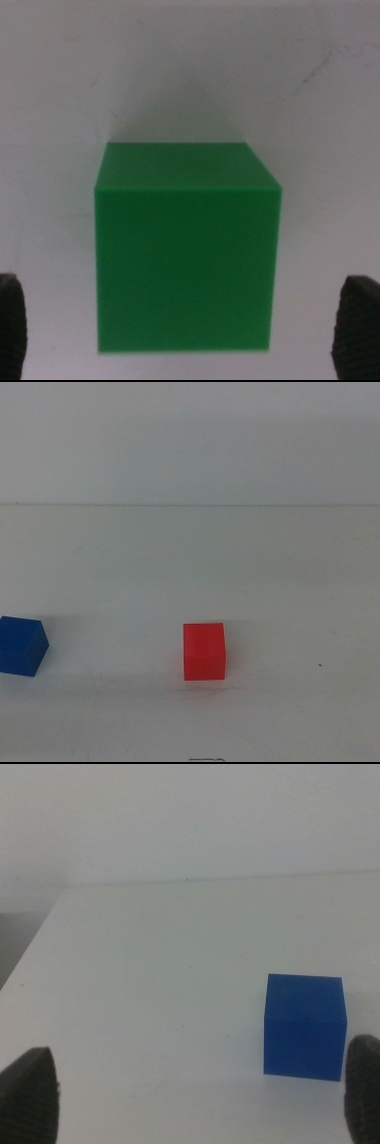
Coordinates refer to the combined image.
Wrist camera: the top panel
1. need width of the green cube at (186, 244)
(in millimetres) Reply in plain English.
Approximately 49 mm.
